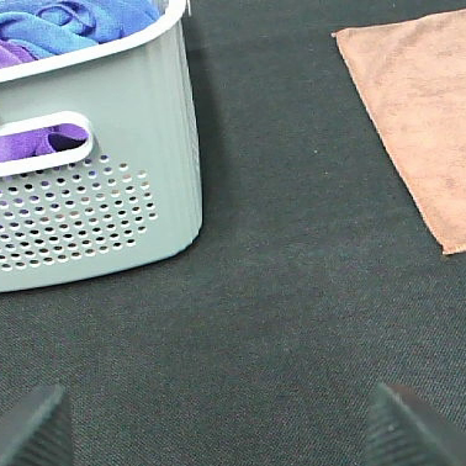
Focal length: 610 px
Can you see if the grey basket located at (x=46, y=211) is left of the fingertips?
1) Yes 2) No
1
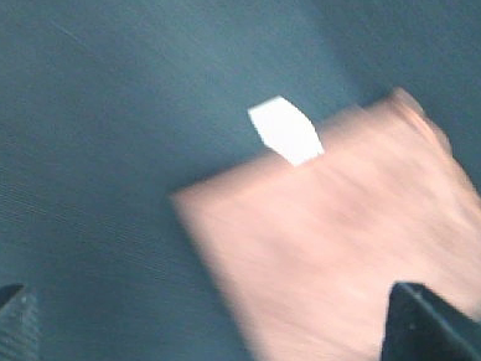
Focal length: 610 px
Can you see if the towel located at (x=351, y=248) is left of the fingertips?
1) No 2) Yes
1
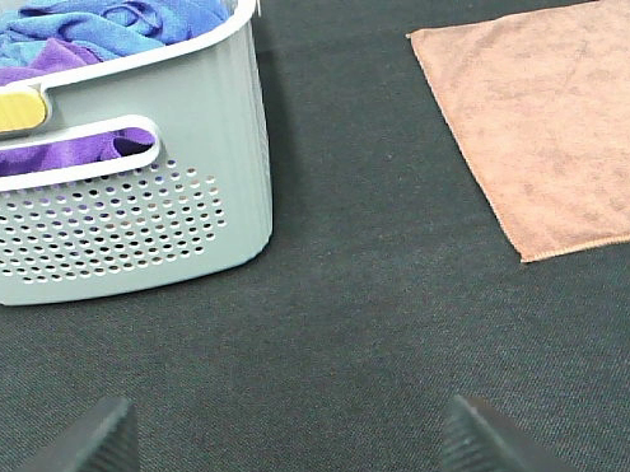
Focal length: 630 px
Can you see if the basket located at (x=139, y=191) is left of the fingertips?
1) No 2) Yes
2
